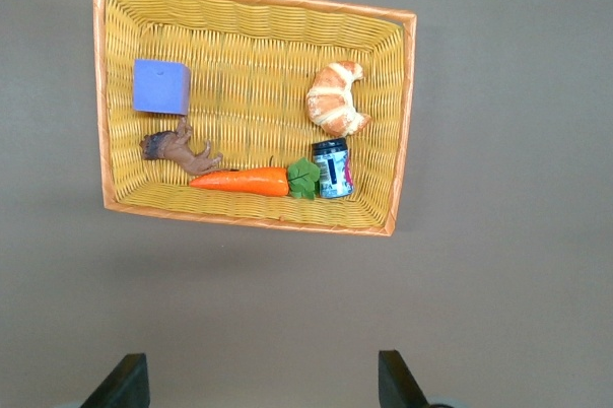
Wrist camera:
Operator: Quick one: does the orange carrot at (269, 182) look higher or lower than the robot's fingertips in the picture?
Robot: higher
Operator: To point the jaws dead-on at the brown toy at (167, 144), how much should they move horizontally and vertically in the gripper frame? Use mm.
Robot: 152 millimetres left / 111 millimetres up
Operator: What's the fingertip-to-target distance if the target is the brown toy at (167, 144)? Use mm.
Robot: 429 millimetres
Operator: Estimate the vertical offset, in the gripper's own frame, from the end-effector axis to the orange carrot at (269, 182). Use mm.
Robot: 60 millimetres up
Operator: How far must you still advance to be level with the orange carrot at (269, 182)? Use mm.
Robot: 387 millimetres
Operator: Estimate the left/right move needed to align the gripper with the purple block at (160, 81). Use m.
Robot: 0.147 metres left
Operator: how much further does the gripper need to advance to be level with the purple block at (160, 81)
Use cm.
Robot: 34.6 centimetres
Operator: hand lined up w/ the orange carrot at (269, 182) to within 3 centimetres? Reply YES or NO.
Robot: NO
